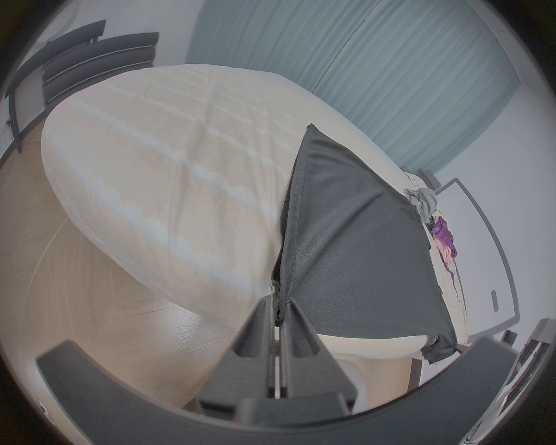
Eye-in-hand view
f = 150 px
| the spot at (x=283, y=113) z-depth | 13 in |
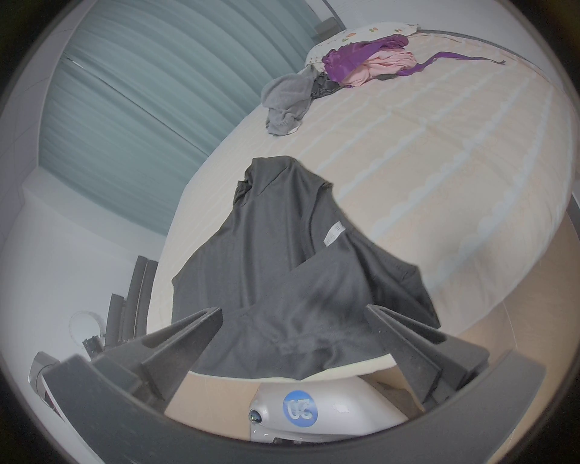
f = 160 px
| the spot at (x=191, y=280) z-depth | 15 in |
